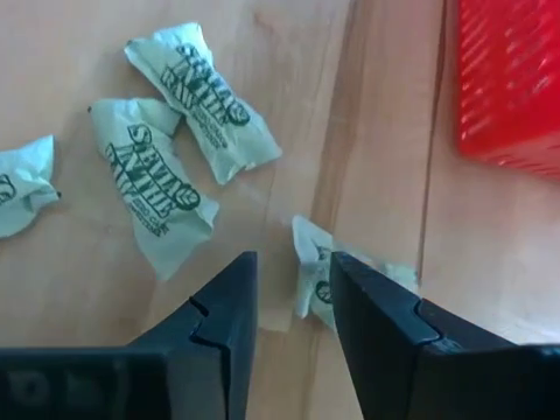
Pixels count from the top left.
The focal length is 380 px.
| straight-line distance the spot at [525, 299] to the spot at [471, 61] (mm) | 96 |
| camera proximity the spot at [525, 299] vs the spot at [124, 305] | spot at [124, 305] |
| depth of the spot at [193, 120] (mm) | 115 |
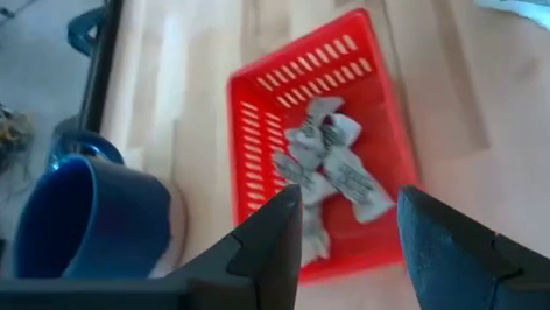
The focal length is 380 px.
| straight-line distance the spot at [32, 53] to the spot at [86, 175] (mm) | 3276 |
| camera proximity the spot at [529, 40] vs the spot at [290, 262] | spot at [290, 262] |
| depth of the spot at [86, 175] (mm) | 320 |
